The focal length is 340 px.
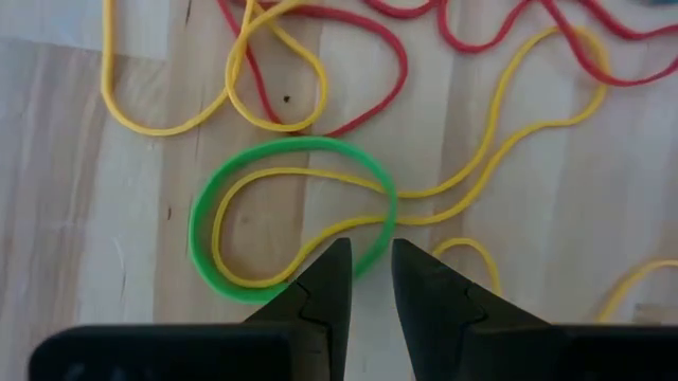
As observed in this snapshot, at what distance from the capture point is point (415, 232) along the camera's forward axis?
4.54 inches

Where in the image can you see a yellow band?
(425, 194)

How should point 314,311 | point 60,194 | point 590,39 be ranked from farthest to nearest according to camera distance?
1. point 590,39
2. point 60,194
3. point 314,311

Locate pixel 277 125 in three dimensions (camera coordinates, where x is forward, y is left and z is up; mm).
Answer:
(101, 19, 20)

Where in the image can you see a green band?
(291,216)

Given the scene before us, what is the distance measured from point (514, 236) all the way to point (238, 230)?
0.310ft

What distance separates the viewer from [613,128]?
123 mm

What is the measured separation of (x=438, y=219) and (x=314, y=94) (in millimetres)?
57

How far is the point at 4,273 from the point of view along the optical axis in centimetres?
9.7

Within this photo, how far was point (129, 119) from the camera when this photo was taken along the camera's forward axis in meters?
0.097

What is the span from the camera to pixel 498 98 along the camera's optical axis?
4.48 inches

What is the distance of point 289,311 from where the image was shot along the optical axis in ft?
0.202

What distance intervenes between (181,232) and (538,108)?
12.4 cm

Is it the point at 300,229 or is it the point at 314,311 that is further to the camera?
the point at 300,229

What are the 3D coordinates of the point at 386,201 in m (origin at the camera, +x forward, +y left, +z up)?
(0.112, -0.014, -0.003)

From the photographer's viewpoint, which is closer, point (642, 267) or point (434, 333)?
point (434, 333)

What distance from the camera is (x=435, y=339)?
0.069 metres

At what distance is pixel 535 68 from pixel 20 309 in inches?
6.96

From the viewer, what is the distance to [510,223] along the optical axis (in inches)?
4.76
